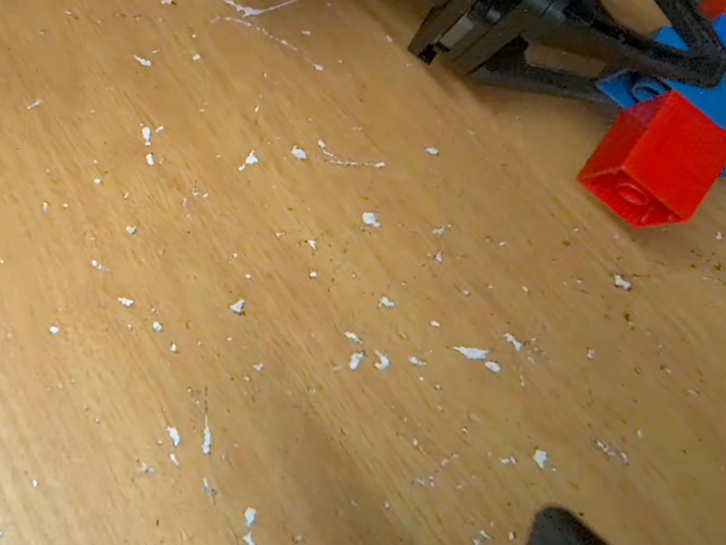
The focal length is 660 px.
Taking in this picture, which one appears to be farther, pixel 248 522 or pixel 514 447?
pixel 514 447

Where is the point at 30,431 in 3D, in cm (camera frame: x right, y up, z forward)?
(-14.4, -6.5, 27.2)

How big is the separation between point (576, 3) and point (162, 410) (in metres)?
0.226

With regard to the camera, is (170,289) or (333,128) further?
(333,128)

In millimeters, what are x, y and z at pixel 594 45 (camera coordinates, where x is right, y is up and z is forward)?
(86, 84, 283)

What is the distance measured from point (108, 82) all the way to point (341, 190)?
142 millimetres

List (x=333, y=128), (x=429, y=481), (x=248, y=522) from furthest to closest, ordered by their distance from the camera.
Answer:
1. (x=333, y=128)
2. (x=429, y=481)
3. (x=248, y=522)

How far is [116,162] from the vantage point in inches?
12.85

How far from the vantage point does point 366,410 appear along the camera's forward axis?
0.307 metres

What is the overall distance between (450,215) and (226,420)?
0.477 ft

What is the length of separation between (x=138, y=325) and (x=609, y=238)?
9.00 inches

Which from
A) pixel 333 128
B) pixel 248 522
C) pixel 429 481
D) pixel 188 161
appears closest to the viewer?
pixel 248 522

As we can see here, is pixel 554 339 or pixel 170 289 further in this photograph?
pixel 554 339

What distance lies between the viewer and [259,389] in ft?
0.984

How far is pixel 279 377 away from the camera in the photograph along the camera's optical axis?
30.4 centimetres

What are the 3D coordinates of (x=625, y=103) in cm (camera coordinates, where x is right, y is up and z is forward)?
(11.0, 7.2, 32.9)

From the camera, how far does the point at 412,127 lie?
0.366 meters

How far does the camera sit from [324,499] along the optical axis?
290 millimetres

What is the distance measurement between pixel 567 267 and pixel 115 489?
8.94 inches

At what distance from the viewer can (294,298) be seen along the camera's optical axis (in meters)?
0.318

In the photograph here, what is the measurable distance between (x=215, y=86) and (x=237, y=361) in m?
0.146

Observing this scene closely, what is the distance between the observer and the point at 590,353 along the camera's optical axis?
33.7 centimetres

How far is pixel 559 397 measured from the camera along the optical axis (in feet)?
1.070
